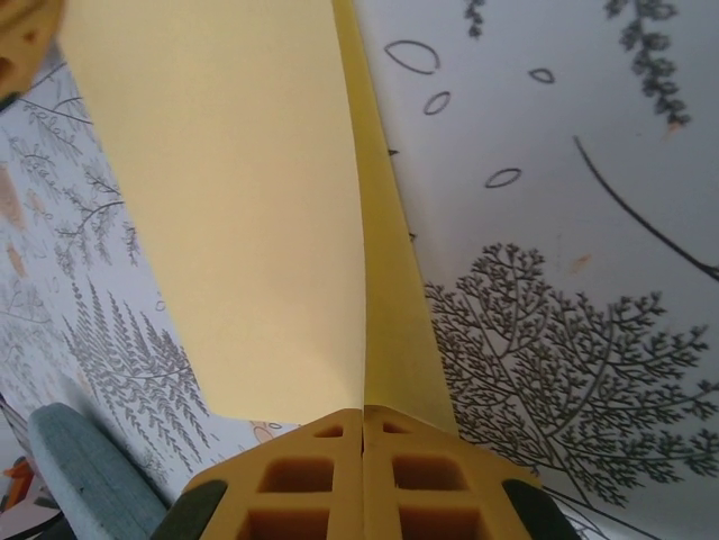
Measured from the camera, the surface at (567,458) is 3.1 in away.
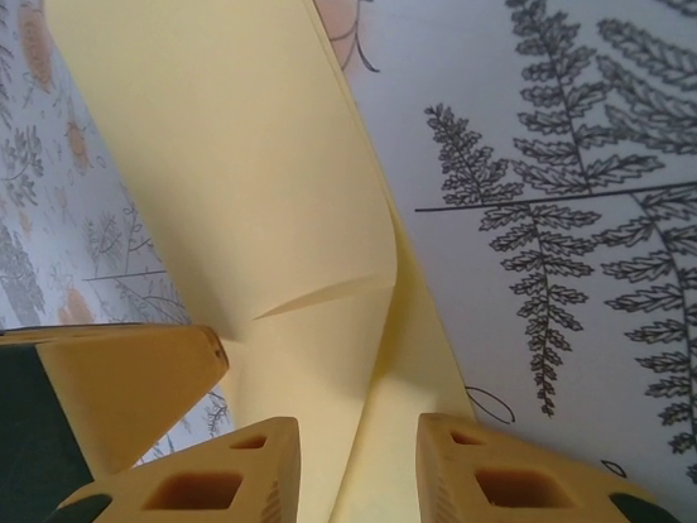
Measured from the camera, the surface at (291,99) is 3.7 in away.
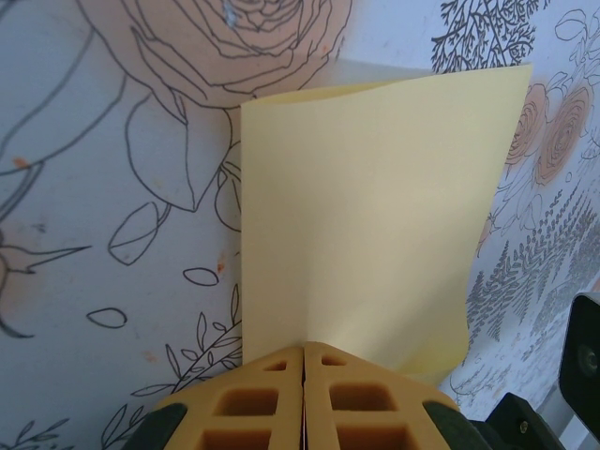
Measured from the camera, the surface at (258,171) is 2.4 in away.
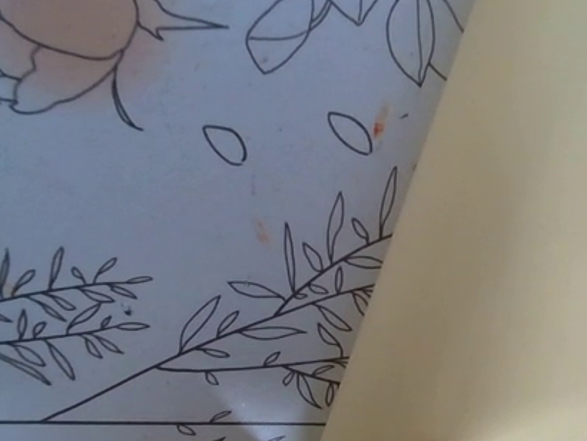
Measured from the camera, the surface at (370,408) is 3.5 in away.
